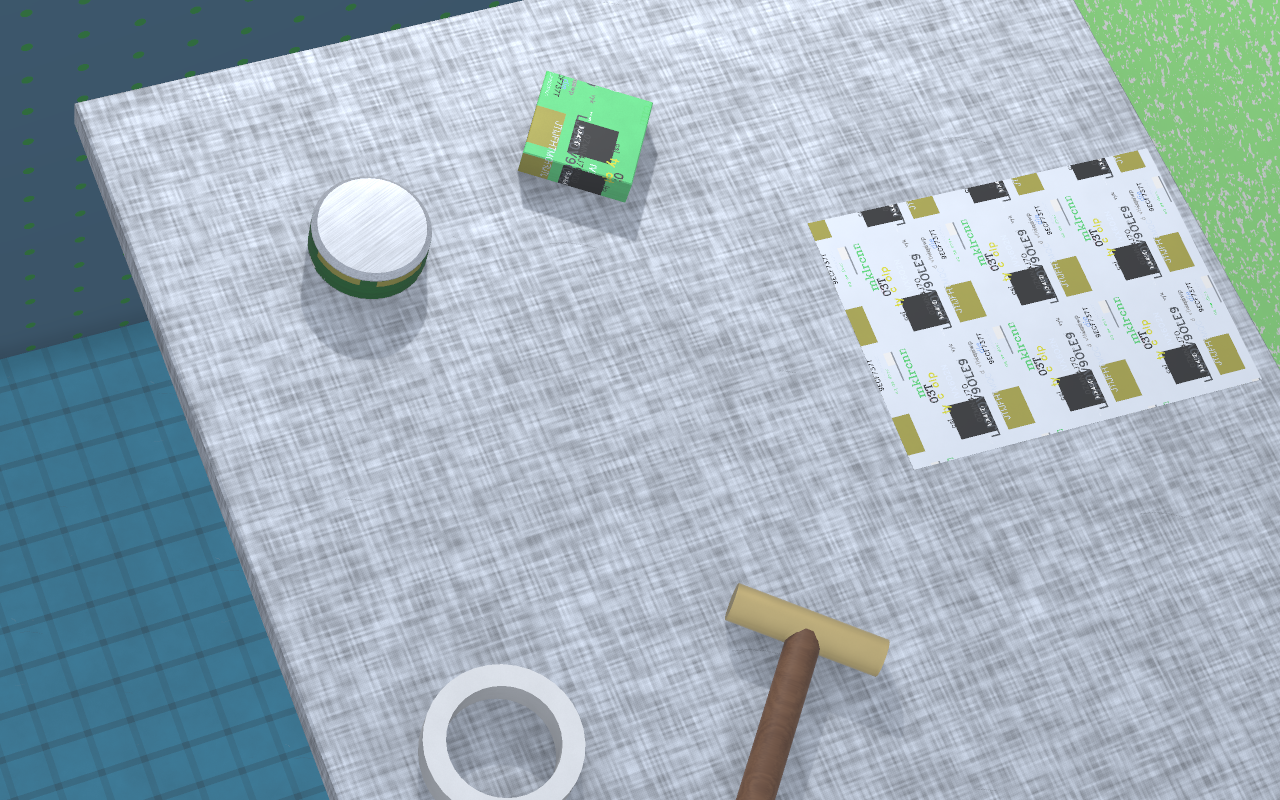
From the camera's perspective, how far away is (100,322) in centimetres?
271.6

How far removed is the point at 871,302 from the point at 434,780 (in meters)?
0.507

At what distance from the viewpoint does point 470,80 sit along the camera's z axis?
1.897 m

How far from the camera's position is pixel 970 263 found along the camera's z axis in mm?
1914

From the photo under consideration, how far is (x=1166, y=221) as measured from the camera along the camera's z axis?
1969 millimetres

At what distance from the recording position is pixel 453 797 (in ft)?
5.308

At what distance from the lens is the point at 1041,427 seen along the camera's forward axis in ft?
6.105

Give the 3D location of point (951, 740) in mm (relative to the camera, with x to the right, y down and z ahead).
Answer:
(212, 232, 1733)

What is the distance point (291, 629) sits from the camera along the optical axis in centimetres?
167.3

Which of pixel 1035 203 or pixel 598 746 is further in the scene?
pixel 1035 203

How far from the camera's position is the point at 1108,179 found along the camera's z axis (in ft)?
6.482

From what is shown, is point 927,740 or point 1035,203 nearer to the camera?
point 927,740

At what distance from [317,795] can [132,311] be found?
56.4cm

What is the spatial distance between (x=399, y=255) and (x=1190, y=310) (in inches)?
23.95

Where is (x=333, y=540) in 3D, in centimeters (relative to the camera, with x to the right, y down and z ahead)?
(-20.5, 9.4, 170.7)

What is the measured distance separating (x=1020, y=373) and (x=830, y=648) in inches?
11.31
